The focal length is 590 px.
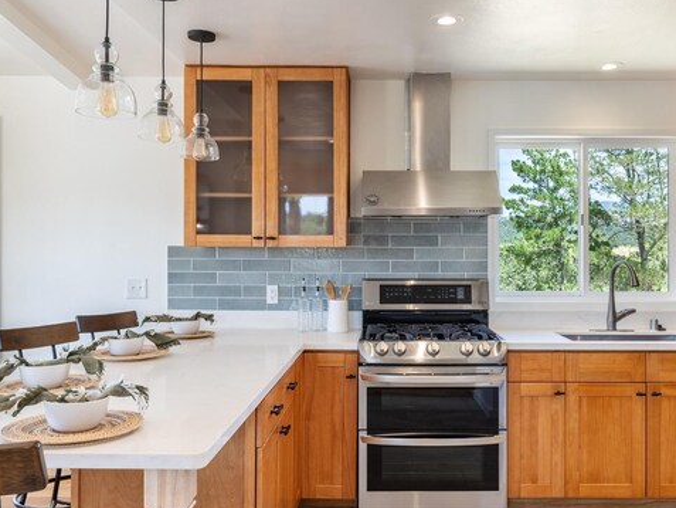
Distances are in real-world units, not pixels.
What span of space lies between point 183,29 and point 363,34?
83cm

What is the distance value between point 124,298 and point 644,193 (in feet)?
10.6

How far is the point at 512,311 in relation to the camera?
3.46m

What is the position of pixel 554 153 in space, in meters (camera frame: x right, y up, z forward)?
(1.34, 0.62, 3.54)

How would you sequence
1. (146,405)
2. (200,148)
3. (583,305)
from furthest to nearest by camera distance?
1. (583,305)
2. (200,148)
3. (146,405)

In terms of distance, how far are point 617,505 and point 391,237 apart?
1.87 meters

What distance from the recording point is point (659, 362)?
9.32 ft

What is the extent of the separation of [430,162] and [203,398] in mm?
2021

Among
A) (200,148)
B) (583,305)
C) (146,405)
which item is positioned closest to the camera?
(146,405)

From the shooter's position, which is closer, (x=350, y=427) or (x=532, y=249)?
(x=350, y=427)

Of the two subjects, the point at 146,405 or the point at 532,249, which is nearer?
the point at 146,405

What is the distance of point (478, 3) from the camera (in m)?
2.36

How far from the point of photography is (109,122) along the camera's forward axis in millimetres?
3614

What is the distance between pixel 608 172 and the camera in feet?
11.5

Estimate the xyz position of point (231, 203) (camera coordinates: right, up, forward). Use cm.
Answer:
(-59, 28, 332)

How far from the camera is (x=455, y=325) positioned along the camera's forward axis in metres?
3.33

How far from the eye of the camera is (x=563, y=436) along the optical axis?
2.89 m

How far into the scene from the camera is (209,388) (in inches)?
77.5

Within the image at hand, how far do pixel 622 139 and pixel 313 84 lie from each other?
1896 mm

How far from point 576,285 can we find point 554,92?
46.4 inches

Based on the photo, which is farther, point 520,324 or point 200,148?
point 520,324

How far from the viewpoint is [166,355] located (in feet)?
8.62

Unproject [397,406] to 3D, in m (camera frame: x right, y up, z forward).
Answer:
(0.30, -0.75, 2.89)
